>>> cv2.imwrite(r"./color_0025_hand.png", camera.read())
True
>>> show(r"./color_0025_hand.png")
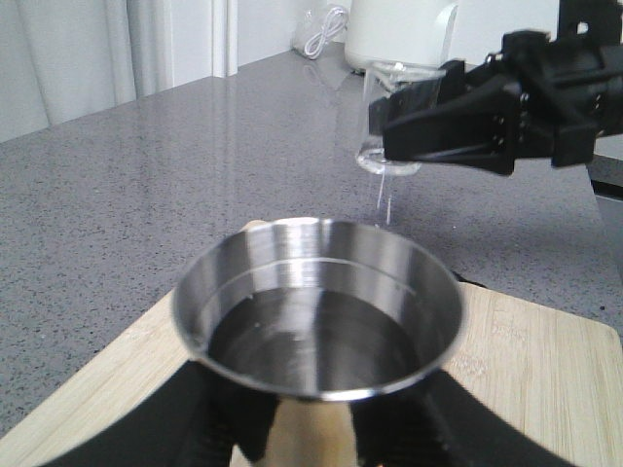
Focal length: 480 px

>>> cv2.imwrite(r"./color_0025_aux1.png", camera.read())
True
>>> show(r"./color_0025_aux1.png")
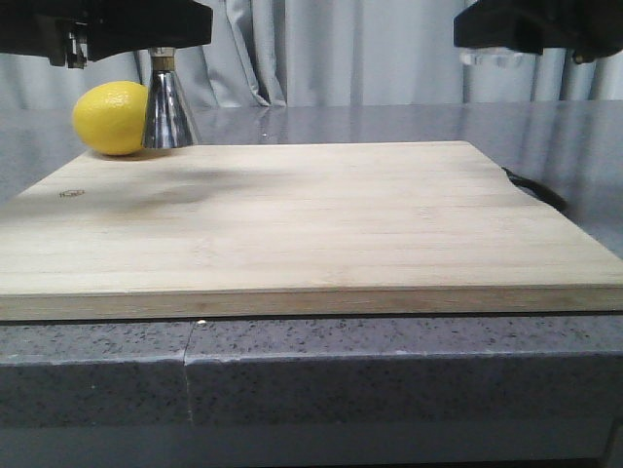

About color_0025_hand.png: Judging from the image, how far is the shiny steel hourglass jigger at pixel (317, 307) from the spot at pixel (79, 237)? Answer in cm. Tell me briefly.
Roughly 32.3 centimeters in a straight line.
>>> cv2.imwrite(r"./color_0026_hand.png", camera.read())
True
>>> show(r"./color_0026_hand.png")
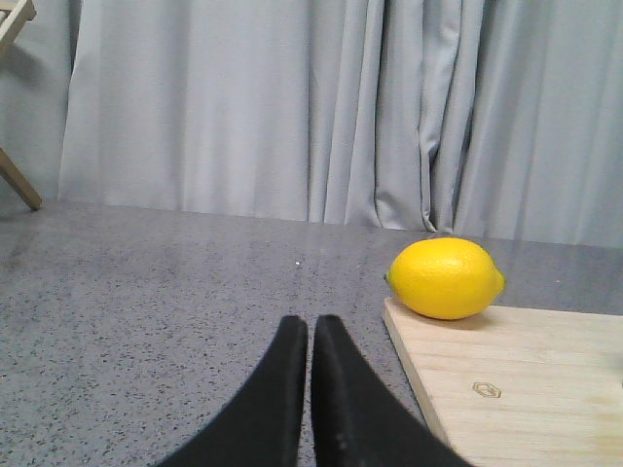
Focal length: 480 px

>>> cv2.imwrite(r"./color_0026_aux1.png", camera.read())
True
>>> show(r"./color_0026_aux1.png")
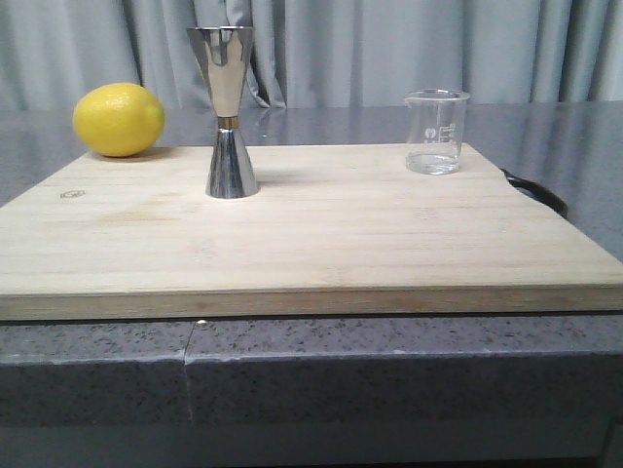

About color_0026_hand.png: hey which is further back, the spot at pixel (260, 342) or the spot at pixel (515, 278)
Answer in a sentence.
The more distant is the spot at pixel (515, 278).
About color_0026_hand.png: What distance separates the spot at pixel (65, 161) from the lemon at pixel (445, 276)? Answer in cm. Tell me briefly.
59.2 centimeters
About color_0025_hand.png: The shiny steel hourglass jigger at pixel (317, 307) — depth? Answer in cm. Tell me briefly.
12.6 centimeters, roughly.
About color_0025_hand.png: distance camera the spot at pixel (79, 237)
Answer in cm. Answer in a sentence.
The depth is 38.8 centimeters.
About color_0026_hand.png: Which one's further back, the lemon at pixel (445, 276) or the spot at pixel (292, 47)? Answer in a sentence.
The spot at pixel (292, 47) is the more distant one.
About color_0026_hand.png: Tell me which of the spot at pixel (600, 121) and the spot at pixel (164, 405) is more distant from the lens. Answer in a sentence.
I'd go with the spot at pixel (600, 121).
